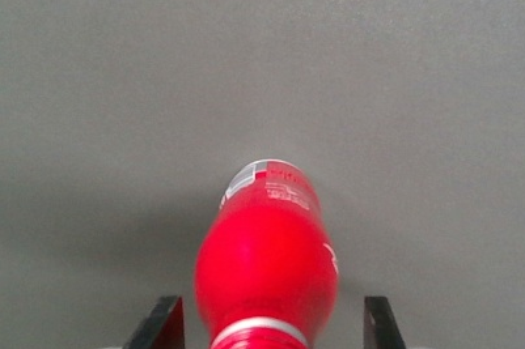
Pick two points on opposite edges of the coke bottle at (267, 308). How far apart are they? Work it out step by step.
Real span ≈ 3.9 cm
Edges: (198, 308), (331, 309)
Apparent span = √((331 − 198)² + (309 − 308)²) = 133 px
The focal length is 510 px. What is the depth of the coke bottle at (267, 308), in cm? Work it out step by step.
Depth = focal length × real span ÷ apparent span = 510 × 3.9 ÷ 133 = 15.0 cm
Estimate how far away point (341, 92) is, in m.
0.277
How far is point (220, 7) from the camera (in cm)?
27.0
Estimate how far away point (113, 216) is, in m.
0.282
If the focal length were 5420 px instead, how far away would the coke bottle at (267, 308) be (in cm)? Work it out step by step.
Depth = focal length × real span ÷ apparent span = 5420 × 3.9 ÷ 133 = 158.9 cm
